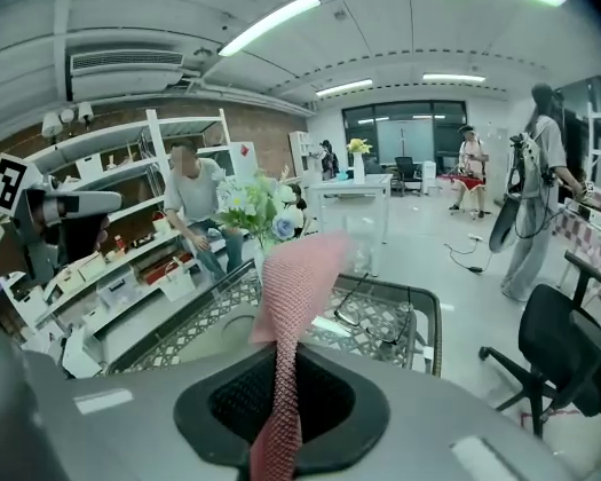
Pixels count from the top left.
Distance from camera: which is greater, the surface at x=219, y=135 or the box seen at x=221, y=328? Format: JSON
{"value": "surface at x=219, y=135"}
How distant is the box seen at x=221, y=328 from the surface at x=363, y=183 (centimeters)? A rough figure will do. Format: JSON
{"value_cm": 127}
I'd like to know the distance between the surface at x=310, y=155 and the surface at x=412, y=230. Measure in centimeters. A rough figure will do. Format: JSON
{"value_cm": 384}
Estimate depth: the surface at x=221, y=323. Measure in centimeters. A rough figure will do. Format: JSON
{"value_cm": 31}
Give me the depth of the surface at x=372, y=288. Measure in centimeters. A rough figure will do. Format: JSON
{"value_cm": 43}
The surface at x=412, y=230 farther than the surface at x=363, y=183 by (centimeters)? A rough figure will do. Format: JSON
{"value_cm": 103}
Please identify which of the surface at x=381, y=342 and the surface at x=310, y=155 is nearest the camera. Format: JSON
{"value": "surface at x=381, y=342"}
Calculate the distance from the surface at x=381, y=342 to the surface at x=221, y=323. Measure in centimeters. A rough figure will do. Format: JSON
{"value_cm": 33}
